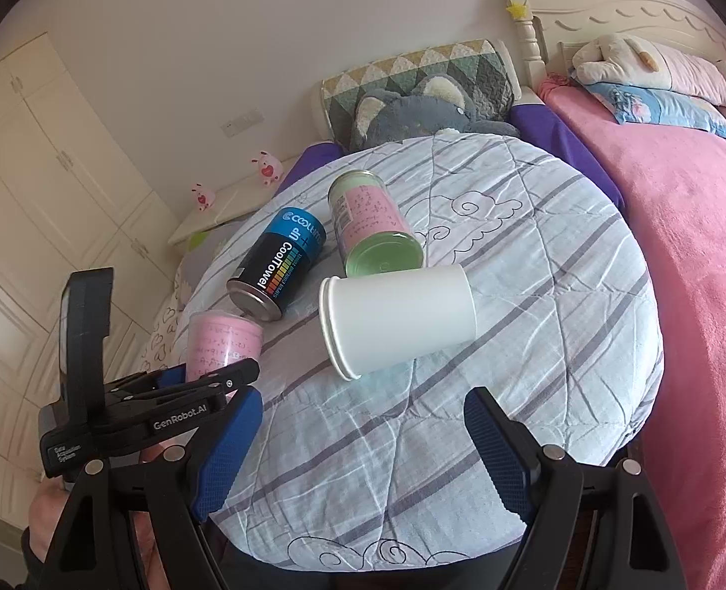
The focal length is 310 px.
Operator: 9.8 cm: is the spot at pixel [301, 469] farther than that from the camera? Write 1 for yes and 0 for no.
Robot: 1
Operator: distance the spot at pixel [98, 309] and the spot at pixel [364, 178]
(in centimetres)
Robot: 26.7 cm
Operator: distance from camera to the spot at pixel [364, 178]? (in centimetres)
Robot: 30.7 cm
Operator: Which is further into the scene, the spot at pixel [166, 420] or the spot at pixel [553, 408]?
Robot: the spot at pixel [553, 408]
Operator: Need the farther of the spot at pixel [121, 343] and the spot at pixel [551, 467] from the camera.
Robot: the spot at pixel [121, 343]
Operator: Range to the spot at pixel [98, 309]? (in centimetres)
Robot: 12.0 cm
